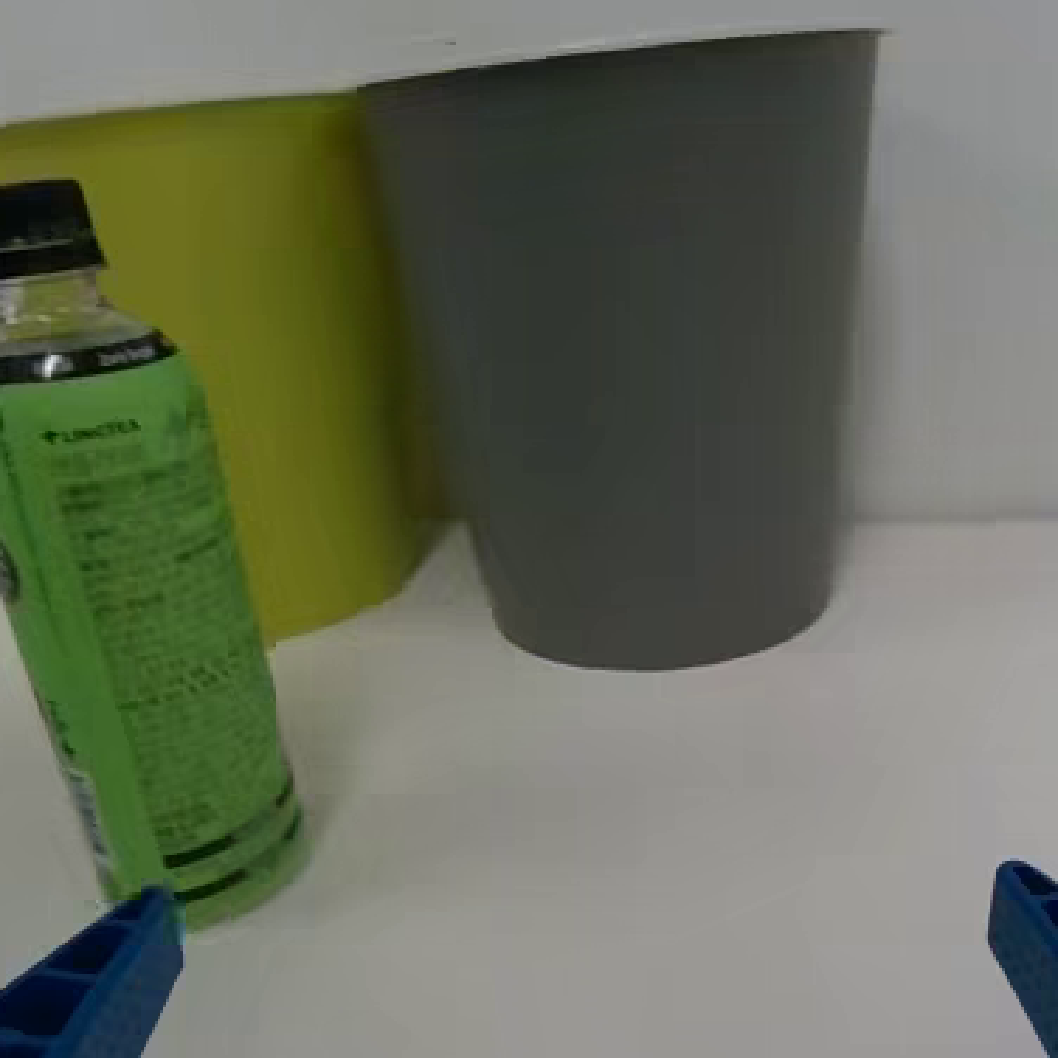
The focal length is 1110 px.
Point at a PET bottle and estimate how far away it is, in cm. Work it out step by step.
Position in the image: (125, 600)
Endpoints: (16, 186), (212, 920)
Apparent span = sqrt((212 - 16)^2 + (920 - 186)^2) = 760 px
Actual span: about 20.4 cm
Distance from the camera = focal length * actual span / apparent span = 1110 * 20.4 / 760 = 29.8 cm
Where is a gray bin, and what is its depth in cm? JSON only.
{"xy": [648, 344], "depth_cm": 38.5}
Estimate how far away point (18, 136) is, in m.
0.401
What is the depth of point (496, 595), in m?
0.483
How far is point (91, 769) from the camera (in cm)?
30.2
